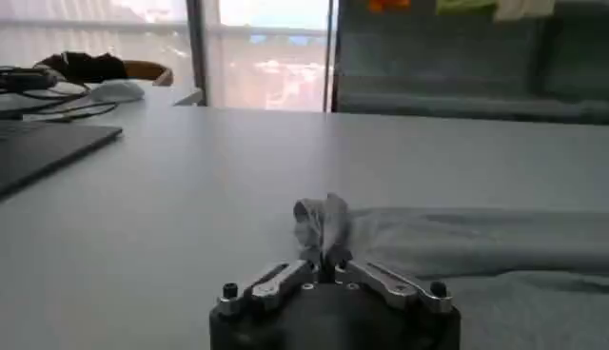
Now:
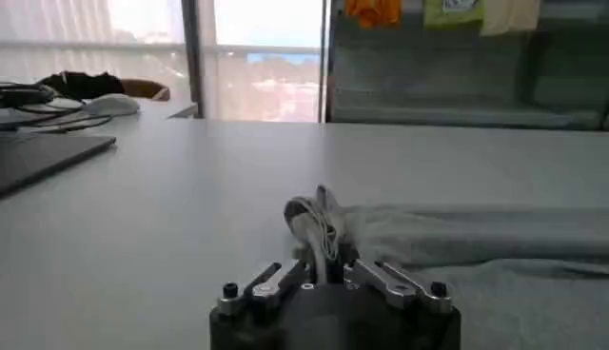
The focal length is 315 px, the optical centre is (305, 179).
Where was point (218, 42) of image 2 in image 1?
[222, 21]
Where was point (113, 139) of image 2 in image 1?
[120, 129]
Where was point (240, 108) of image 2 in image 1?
[244, 91]
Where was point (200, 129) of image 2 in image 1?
[205, 118]
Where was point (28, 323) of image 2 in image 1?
[44, 329]
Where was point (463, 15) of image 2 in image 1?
out of view
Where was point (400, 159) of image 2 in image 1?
[407, 154]
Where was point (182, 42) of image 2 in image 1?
[184, 20]
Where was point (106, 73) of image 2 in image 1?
[108, 55]
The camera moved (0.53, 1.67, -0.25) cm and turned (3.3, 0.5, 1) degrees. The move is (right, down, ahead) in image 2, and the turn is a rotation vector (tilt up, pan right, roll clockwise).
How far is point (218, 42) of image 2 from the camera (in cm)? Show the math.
In image 1: (222, 21)
Lens distortion: small
Corrected for the turn = (222, 21) rotated by (-3.3, -0.5, -1) degrees = (219, 44)
Parallax in y = 44 - 42 = 2 px, too small to triangulate
Estimated depth ≈ 165.7 cm
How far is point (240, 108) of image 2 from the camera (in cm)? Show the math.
In image 1: (244, 91)
Lens distortion: small
Corrected for the turn = (244, 91) rotated by (-3.3, -0.5, -1) degrees = (241, 111)
Parallax in y = 111 - 108 = 3 px, too small to triangulate
Estimated depth ≈ 177.3 cm
